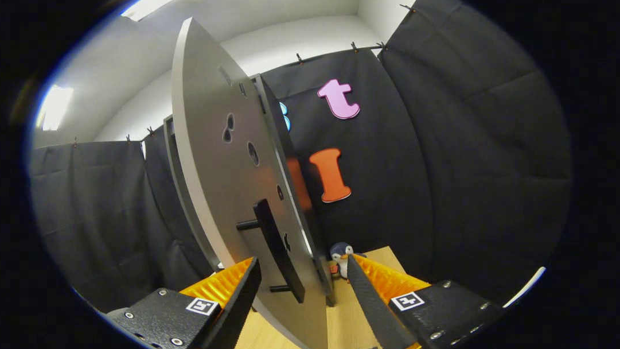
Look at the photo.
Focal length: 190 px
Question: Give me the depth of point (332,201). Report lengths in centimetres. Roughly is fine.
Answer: 89

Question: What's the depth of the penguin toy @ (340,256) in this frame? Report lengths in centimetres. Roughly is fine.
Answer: 63

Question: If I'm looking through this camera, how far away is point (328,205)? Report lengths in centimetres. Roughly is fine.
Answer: 90

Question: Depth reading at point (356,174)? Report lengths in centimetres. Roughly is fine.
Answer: 87

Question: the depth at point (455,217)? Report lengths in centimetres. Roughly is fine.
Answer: 70

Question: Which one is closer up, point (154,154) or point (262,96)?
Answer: point (262,96)

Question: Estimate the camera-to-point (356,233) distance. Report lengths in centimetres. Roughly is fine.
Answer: 88

